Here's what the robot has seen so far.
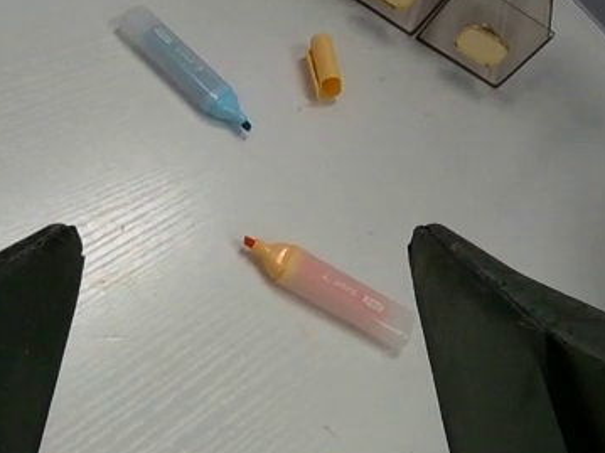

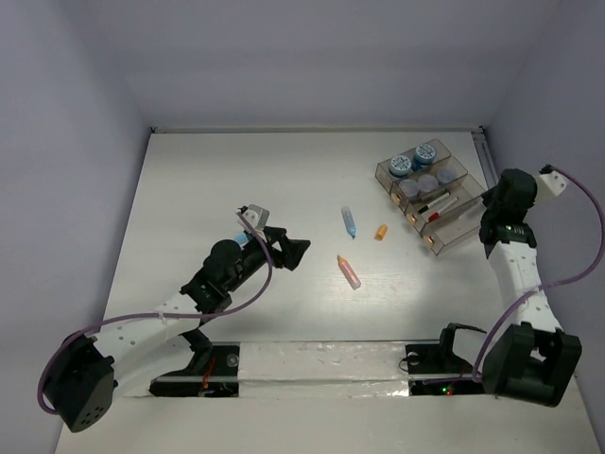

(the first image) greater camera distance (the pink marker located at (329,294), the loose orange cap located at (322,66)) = loose orange cap
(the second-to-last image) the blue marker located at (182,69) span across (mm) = 25
